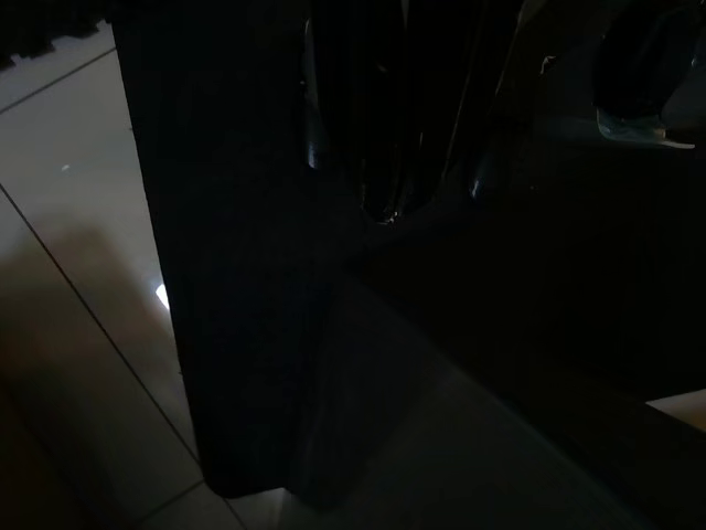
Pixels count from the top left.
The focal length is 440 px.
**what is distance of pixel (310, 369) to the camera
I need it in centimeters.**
About 64 cm.

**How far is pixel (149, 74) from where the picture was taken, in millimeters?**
About 564 mm.

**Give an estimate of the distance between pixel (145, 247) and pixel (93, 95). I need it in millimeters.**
It's about 202 mm.

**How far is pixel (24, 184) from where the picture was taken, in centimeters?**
Pixel (24, 184) sits about 55 cm away.

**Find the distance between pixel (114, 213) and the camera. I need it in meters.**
0.58 m, roughly.

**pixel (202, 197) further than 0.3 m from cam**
yes

